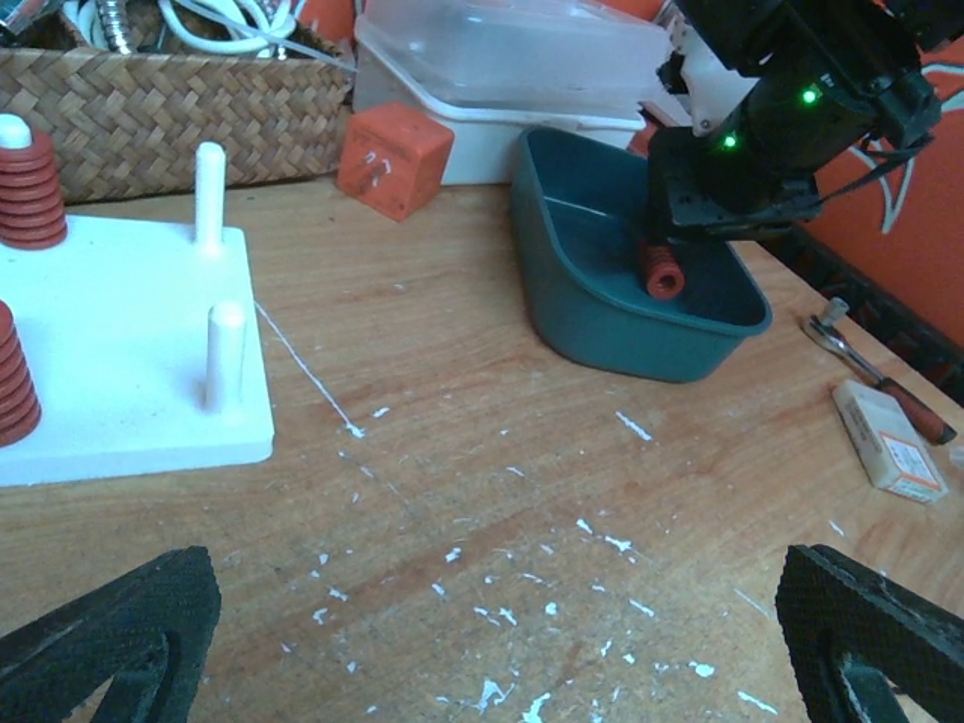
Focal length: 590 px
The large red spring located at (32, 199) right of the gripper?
No
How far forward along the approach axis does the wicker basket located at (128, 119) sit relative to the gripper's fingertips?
27.0 cm
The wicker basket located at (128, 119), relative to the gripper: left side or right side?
Left
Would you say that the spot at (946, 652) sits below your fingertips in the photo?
Yes
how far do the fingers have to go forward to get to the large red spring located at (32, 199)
20.2 cm
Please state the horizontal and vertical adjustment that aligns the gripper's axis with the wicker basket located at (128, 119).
Left by 20.2 cm, up by 5.7 cm
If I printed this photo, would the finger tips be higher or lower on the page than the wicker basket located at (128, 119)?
Lower
